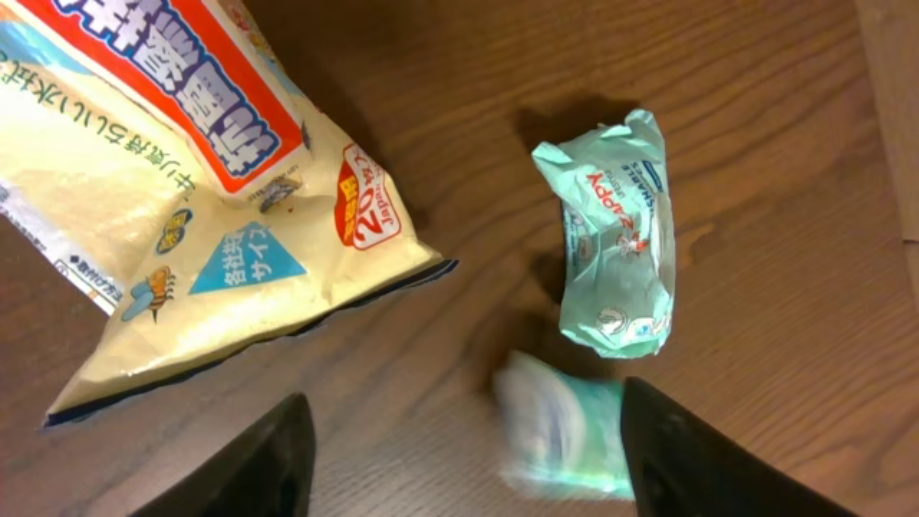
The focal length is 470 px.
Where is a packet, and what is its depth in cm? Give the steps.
Position in the image: (605, 170)
Edges: (595, 129), (631, 356)
Size in the image = √((631 - 595)² + (356 - 129)²) = 230 px
Physical size ≈ 10.7 cm
Depth = focal length · physical size / size in the image = 470 · 10.7 / 230 = 21.9 cm
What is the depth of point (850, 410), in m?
0.31
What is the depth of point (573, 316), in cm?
21.8
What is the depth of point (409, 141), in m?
0.21
